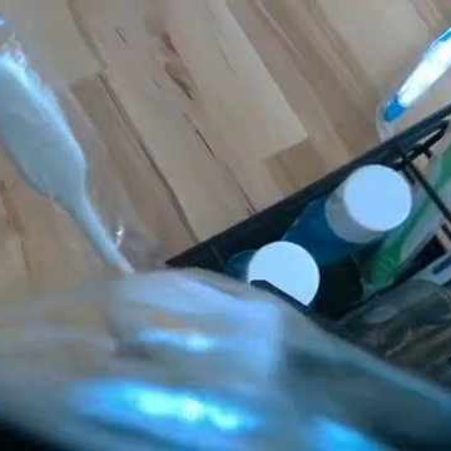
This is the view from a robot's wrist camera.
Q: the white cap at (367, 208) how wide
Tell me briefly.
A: 2.7 centimetres, roughly.
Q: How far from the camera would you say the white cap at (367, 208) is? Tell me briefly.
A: Roughly 12.8 centimetres.
